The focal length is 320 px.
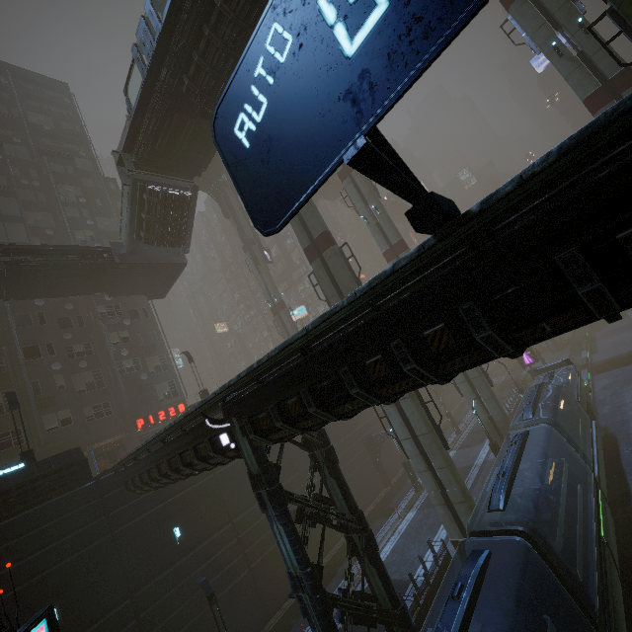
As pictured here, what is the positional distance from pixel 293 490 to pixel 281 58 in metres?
26.3

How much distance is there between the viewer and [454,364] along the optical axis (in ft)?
17.7

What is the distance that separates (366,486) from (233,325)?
183ft

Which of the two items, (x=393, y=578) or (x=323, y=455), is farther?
(x=393, y=578)

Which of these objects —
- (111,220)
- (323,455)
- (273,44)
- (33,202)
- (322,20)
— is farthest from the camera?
(111,220)

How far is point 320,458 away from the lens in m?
11.6

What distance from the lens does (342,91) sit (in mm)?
3051

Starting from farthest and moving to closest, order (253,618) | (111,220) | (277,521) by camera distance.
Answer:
(111,220), (253,618), (277,521)

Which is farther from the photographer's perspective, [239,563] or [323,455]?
[239,563]

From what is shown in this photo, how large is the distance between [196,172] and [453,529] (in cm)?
2795

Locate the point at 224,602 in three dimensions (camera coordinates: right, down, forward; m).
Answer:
(-5.23, 16.43, 18.09)

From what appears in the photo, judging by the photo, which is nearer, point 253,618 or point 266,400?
point 266,400

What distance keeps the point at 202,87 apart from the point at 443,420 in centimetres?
4389

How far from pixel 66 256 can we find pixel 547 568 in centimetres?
2949

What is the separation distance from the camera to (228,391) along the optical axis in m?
9.30

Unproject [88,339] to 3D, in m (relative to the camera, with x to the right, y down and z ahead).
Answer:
(-21.70, 2.21, 30.12)

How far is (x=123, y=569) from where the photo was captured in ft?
53.6

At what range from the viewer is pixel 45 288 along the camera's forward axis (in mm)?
23234

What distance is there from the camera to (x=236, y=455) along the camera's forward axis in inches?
430

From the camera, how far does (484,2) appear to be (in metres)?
2.25

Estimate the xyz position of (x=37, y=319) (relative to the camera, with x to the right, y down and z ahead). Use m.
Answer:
(-23.81, 0.29, 26.97)

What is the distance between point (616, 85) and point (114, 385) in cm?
4176

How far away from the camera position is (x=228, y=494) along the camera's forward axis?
21141mm
